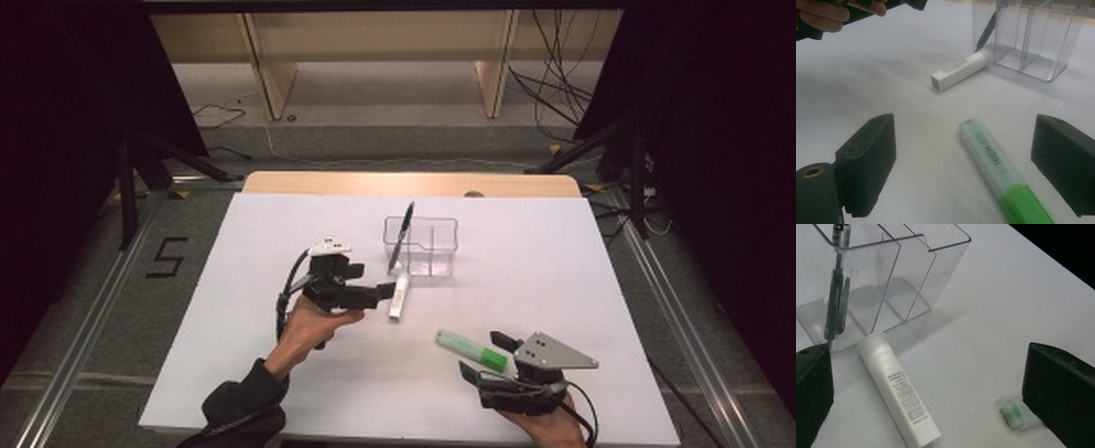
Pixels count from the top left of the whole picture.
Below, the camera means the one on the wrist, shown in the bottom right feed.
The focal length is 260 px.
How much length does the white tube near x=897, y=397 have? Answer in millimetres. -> ~87 mm
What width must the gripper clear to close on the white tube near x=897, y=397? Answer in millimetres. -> ~23 mm
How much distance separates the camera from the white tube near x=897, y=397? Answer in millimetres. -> ~176 mm
